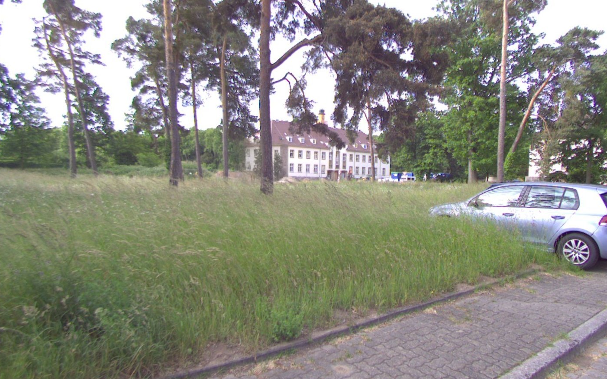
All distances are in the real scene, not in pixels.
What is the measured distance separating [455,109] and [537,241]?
50822 millimetres

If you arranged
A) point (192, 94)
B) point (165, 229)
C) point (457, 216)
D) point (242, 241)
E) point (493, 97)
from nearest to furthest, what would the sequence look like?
point (165, 229) < point (242, 241) < point (457, 216) < point (192, 94) < point (493, 97)

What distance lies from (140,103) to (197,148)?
11.8 m

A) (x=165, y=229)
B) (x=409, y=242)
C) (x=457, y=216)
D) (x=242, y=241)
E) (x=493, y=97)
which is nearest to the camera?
(x=165, y=229)

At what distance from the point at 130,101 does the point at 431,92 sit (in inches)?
1890

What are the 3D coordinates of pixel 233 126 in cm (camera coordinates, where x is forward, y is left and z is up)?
(5342, 866, 756)

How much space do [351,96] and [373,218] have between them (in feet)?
30.3

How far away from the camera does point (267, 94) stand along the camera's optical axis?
14.8m

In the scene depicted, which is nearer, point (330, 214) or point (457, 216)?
point (330, 214)

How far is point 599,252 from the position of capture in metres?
7.12

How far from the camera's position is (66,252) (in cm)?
382

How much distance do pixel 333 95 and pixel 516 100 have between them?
47231 millimetres

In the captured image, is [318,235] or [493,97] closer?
[318,235]

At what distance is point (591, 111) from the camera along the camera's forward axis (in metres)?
58.9

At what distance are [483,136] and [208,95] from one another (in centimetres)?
3532

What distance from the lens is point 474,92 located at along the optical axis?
176ft

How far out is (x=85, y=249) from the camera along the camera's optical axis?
3726 mm

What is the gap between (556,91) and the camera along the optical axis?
5159 cm

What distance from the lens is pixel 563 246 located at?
725cm

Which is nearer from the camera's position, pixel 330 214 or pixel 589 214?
pixel 330 214

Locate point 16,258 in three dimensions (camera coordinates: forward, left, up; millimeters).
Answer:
(3500, 2265, -526)

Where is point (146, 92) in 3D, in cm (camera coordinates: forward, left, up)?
(5565, 2002, 1197)

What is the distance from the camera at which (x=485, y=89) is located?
57255mm
